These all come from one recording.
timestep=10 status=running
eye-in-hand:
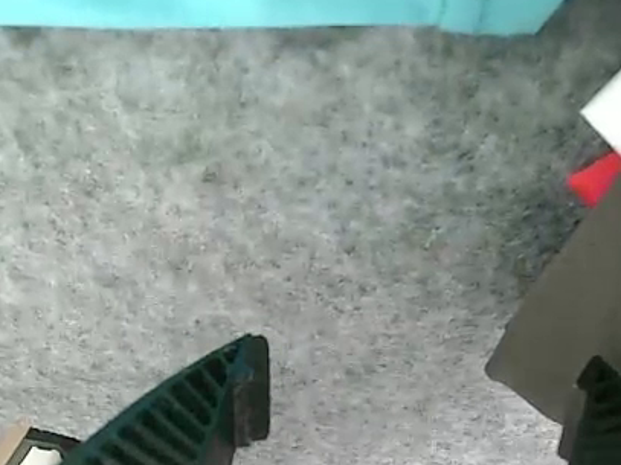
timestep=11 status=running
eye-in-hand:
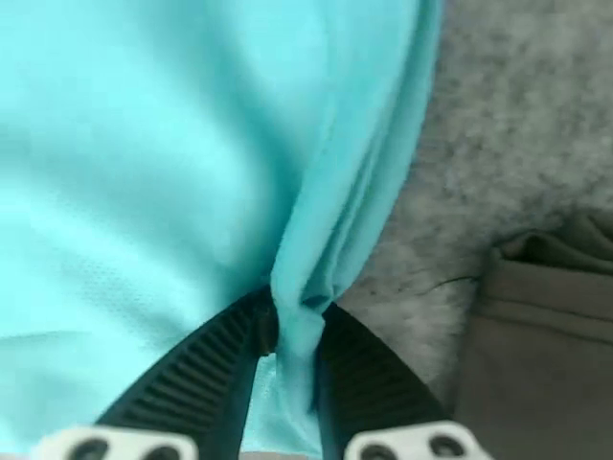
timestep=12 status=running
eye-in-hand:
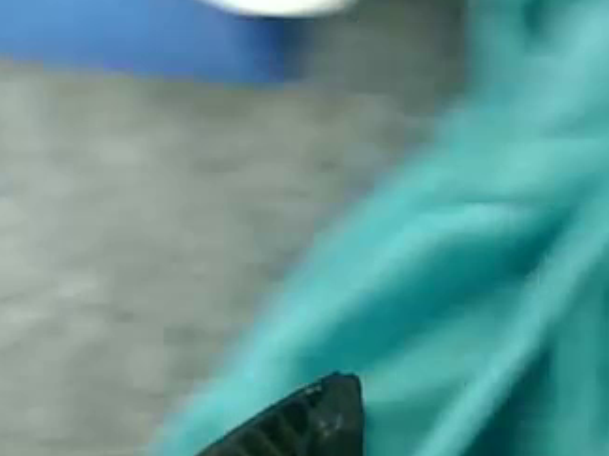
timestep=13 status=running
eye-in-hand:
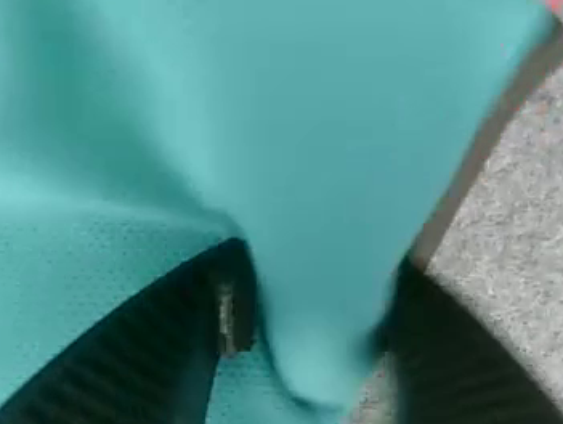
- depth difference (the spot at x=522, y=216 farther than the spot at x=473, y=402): 0.079m.
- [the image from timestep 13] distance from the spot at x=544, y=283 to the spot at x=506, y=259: 0.014m.
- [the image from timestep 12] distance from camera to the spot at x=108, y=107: 0.137m.
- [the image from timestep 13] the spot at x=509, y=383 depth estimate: 0.099m.
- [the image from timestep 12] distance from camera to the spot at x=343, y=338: 0.124m.
